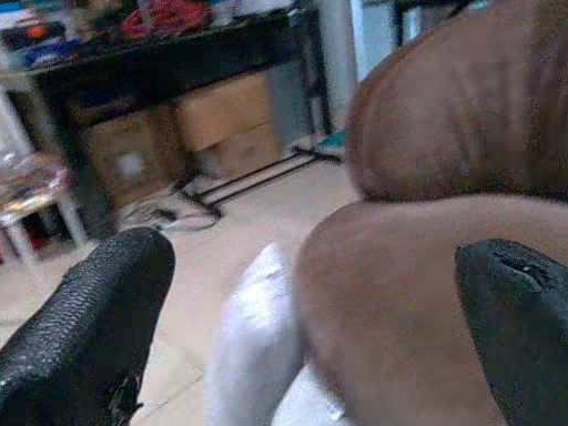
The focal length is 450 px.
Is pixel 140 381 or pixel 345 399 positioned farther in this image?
pixel 345 399

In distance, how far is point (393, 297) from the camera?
575 mm

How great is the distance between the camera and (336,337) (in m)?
0.577

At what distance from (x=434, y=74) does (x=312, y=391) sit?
573 millimetres

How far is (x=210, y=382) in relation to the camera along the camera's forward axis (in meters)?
0.740

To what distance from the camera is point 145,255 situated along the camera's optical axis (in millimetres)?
85

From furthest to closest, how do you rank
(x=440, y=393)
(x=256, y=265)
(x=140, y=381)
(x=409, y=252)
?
1. (x=256, y=265)
2. (x=409, y=252)
3. (x=440, y=393)
4. (x=140, y=381)

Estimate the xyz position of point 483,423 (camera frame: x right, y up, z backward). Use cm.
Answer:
(18.5, -19.6, -41.7)

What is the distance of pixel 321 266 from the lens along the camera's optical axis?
0.694m

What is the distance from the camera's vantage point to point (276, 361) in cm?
62.4

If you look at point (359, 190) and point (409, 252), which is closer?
point (409, 252)

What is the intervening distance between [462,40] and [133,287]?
86.3 cm

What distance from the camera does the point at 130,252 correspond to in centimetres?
8.1

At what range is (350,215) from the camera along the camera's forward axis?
83.3 cm

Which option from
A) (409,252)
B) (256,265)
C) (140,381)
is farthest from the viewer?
(256,265)

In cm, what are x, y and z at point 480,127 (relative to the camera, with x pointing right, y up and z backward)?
(34.4, 15.1, -79.6)

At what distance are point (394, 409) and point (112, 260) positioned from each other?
0.469m

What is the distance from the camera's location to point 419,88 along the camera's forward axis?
2.646 ft

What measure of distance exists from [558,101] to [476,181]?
7.10 inches

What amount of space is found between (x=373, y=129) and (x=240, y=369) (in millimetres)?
474

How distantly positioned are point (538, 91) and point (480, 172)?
159 millimetres

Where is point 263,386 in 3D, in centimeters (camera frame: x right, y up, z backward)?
(-2.9, -24.5, -63.2)

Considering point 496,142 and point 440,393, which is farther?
point 496,142
